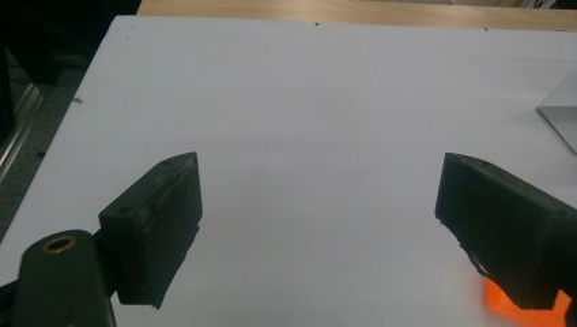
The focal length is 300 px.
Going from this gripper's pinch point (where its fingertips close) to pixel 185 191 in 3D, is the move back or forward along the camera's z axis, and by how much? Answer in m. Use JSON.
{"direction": "back", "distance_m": 0.027}

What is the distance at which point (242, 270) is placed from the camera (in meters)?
0.158

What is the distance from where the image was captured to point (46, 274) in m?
0.054

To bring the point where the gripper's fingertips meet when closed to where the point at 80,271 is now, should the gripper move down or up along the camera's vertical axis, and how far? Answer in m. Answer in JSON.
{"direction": "down", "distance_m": 0.018}

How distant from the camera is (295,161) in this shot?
0.670 ft

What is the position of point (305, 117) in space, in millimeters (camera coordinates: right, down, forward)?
(13, -35, 229)

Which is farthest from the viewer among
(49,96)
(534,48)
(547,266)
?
(49,96)

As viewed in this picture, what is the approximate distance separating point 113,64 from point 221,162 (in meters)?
0.139

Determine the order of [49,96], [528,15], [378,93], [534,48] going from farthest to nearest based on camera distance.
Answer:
[49,96], [528,15], [534,48], [378,93]

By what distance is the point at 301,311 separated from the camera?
14.9cm

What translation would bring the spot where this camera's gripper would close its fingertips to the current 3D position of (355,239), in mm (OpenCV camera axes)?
(30, 42, 62)

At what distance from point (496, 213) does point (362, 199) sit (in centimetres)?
11.5

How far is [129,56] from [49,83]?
3.983 feet

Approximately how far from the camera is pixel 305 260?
164 mm

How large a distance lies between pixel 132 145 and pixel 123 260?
158 mm

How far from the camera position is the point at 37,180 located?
7.09 inches

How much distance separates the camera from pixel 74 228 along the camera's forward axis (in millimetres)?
165

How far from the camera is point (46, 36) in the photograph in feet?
3.500

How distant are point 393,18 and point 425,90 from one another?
172 mm

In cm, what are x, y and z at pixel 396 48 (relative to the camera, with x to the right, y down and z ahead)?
(11.0, -11.7, 29.9)

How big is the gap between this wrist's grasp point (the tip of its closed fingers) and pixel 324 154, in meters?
0.099

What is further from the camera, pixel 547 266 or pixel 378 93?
pixel 378 93

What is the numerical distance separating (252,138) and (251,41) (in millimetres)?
120

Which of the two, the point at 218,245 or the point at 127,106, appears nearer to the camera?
the point at 218,245

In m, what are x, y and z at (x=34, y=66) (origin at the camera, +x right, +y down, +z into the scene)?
(-0.950, -0.365, 1.096)

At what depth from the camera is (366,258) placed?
0.168m

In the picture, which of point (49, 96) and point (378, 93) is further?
point (49, 96)
